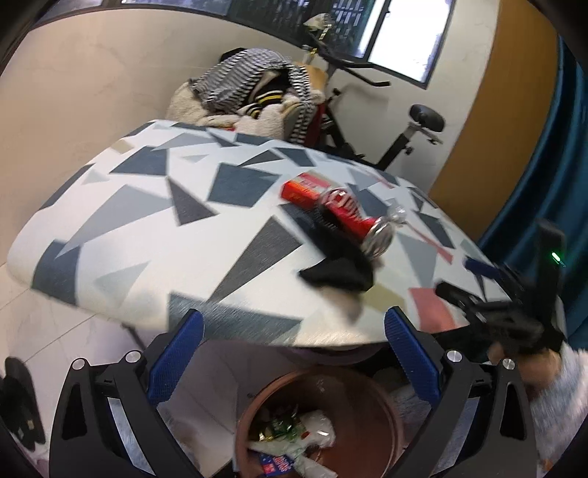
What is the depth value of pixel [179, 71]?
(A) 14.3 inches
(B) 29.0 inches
B
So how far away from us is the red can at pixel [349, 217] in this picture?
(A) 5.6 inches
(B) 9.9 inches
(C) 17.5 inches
B
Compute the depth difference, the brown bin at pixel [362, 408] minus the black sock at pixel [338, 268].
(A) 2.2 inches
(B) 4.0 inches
B
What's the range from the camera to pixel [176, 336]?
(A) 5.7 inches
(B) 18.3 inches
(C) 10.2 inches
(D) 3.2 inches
D
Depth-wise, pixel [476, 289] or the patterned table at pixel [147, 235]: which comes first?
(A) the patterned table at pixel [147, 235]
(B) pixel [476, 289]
A
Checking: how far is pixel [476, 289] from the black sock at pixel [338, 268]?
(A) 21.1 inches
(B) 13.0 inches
B
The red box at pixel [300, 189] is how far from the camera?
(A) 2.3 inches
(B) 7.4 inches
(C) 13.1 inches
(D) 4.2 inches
C
